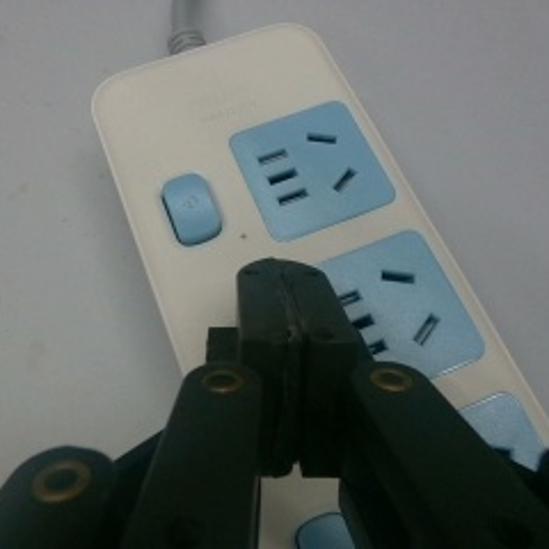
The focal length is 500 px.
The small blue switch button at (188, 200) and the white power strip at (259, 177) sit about 0.8 inches from each other.
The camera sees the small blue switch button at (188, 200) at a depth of 4.9 inches.
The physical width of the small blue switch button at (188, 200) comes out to 0.4 inches.
